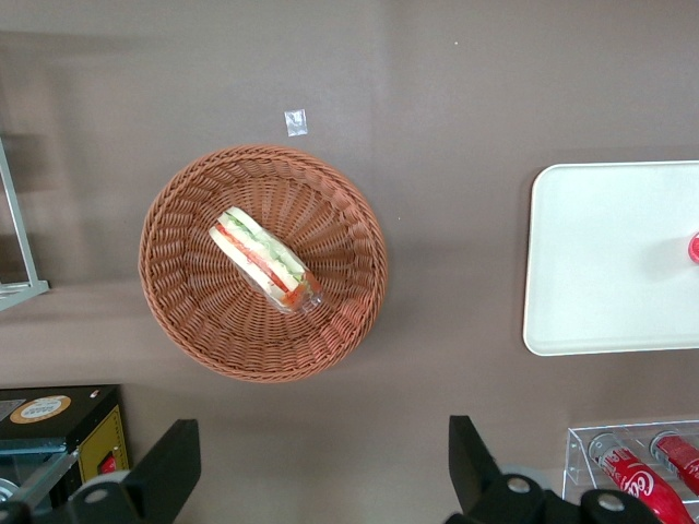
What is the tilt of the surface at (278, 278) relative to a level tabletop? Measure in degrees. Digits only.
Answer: 28
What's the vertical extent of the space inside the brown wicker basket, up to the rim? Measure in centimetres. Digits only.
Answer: 4.6
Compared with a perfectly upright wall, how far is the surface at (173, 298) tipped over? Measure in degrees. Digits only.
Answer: 26
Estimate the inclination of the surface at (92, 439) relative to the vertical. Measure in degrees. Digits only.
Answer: 4
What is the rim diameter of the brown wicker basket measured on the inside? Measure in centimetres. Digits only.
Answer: 27.4
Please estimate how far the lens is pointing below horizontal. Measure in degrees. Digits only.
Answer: 78
